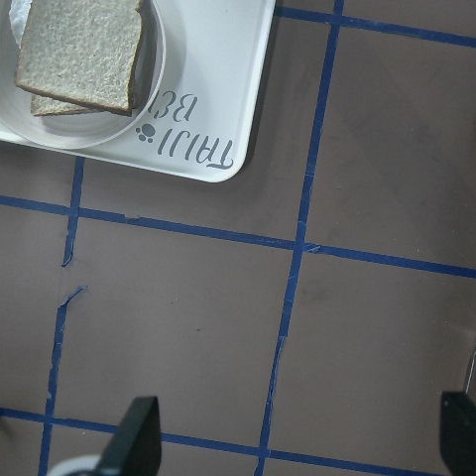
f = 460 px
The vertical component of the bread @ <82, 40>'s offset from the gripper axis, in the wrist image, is 22 cm up.
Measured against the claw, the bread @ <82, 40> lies left.
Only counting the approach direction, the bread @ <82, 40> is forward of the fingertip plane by 30 cm.
